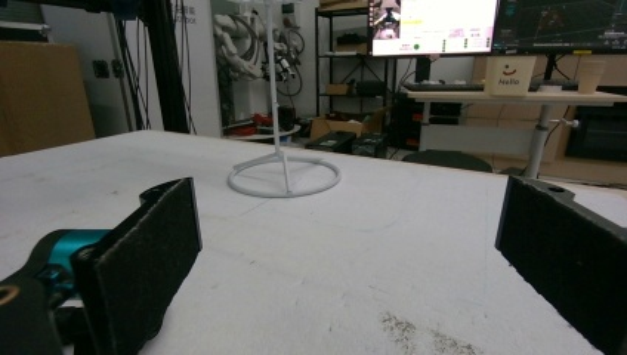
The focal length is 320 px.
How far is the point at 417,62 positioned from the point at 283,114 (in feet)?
6.256

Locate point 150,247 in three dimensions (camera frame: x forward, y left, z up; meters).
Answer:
(0.069, 0.035, -0.015)

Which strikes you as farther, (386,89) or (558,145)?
(386,89)

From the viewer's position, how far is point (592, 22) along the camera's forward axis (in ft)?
4.524

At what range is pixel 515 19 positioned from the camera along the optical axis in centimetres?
152.1

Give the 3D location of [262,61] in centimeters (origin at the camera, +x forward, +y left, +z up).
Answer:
(311.8, 49.2, 113.6)

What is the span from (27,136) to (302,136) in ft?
7.391

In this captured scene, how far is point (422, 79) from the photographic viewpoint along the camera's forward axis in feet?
5.773

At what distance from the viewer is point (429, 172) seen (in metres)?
0.411

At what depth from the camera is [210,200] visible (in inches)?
13.34

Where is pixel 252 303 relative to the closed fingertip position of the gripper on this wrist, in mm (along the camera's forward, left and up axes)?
(81, 46, -68)

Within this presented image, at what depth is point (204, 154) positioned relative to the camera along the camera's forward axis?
1.644 feet

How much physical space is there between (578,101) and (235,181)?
4.653 feet

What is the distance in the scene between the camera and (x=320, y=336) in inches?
6.71

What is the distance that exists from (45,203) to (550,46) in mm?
1908

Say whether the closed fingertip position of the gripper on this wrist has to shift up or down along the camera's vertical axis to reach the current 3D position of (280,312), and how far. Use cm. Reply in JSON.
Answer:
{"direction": "down", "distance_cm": 7.0}

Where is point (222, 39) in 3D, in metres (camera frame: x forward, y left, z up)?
(2.788, 0.790, 1.212)

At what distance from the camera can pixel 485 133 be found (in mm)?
1758

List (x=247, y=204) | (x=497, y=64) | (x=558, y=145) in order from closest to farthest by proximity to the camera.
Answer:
(x=247, y=204), (x=497, y=64), (x=558, y=145)

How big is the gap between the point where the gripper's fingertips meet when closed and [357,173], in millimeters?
299

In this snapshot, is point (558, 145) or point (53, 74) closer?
point (53, 74)

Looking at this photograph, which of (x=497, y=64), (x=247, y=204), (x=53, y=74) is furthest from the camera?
(x=53, y=74)

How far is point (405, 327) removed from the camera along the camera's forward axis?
0.175 metres

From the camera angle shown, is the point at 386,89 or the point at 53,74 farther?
the point at 386,89

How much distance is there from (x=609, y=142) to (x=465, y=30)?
4.216 ft

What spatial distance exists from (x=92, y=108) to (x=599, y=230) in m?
2.798

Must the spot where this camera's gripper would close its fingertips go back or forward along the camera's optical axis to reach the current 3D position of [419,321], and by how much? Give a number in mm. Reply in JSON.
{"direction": "forward", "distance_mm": 67}
